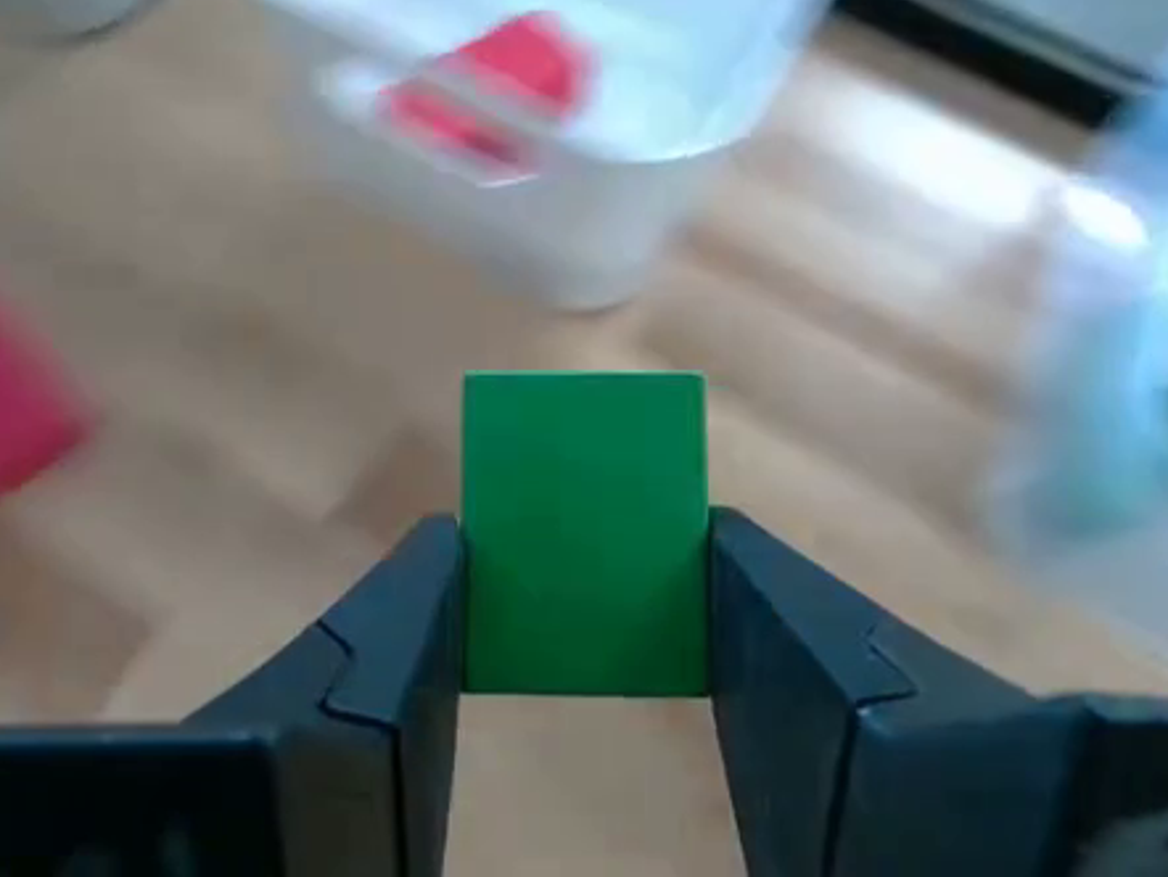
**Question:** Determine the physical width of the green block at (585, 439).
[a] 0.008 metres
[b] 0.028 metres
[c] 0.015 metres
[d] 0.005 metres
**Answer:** [b] 0.028 metres

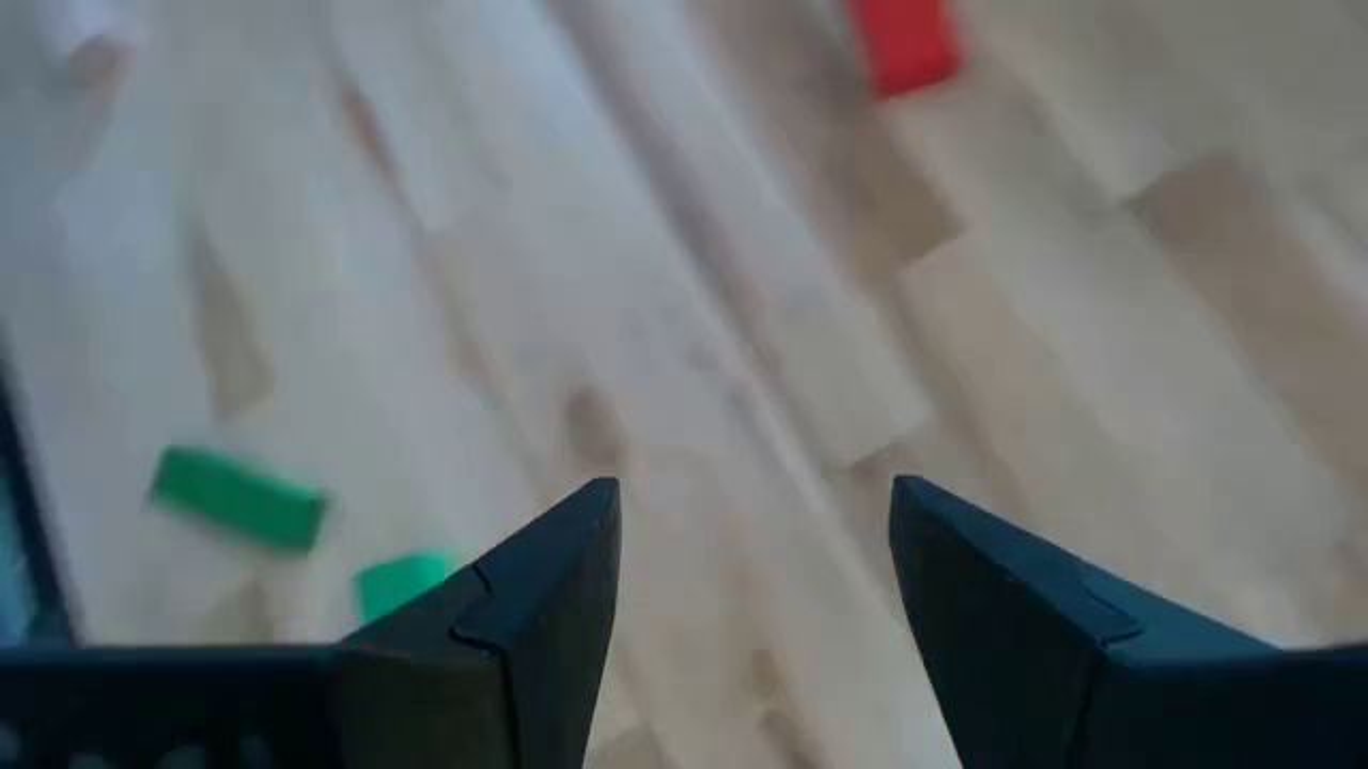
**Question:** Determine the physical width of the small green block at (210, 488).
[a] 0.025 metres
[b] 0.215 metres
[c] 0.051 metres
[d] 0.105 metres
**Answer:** [a] 0.025 metres

